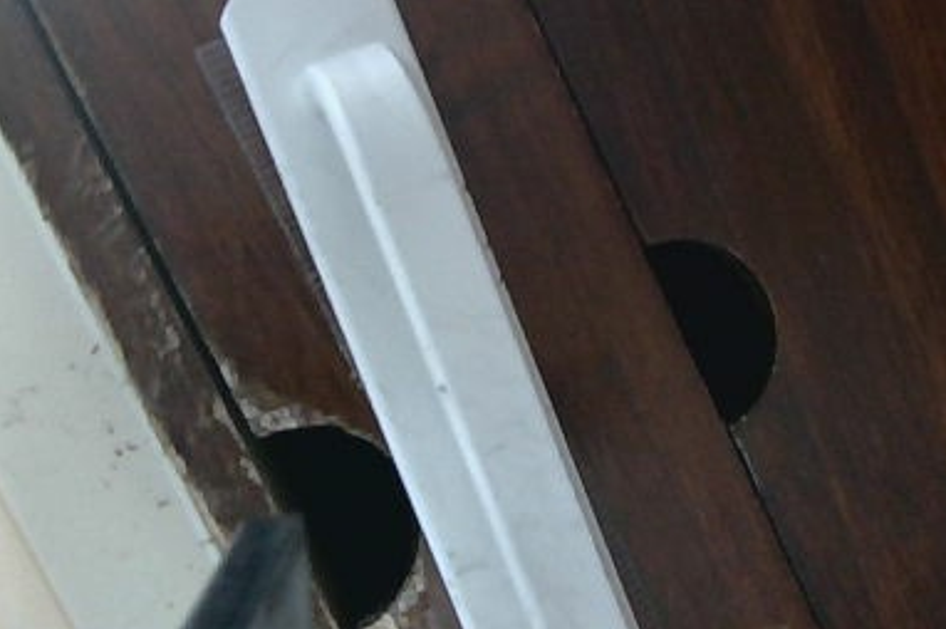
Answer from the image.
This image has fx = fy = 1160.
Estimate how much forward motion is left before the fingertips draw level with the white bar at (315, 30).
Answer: 53 mm
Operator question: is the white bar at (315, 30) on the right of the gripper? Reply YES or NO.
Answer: NO
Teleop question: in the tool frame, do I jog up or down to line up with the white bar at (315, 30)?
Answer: up
